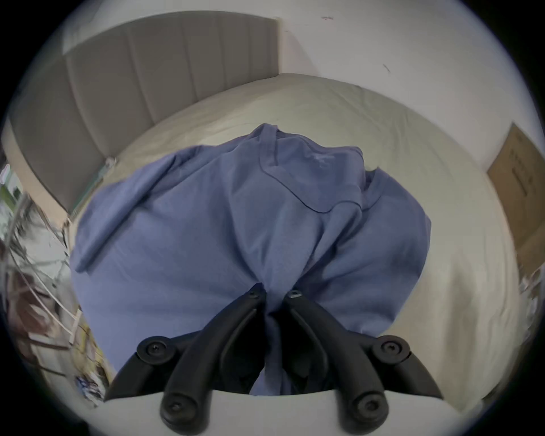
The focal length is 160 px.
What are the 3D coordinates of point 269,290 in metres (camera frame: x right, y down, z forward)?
(-0.002, 0.047, 0.098)

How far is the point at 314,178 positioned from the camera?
6.29 inches

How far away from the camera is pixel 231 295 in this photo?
0.352 ft

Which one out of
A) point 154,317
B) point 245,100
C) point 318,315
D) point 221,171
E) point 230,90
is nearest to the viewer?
point 318,315

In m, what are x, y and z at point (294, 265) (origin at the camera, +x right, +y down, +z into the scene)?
(0.015, 0.032, 0.106)

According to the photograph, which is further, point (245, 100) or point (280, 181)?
point (245, 100)

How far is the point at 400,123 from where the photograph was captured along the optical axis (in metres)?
0.306

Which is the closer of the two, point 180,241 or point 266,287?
point 266,287

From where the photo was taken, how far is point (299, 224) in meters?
0.125

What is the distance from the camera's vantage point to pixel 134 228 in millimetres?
136

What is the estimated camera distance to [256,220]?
0.131 meters

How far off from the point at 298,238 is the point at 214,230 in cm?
7.1

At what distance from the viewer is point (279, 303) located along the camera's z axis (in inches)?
3.68

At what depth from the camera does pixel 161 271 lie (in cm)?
11.5

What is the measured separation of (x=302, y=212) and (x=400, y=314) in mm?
130

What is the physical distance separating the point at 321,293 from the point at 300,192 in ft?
0.293

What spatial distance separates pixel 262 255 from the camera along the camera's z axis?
11.7 cm

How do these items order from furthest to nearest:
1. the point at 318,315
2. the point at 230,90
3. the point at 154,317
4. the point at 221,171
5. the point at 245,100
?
the point at 230,90, the point at 245,100, the point at 221,171, the point at 154,317, the point at 318,315

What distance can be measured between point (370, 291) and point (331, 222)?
0.208 ft

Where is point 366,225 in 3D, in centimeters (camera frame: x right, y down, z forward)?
(8.3, 0.6, 12.7)

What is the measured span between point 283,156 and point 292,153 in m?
0.013

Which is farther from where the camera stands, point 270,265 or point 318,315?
point 270,265

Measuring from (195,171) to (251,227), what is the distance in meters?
0.111
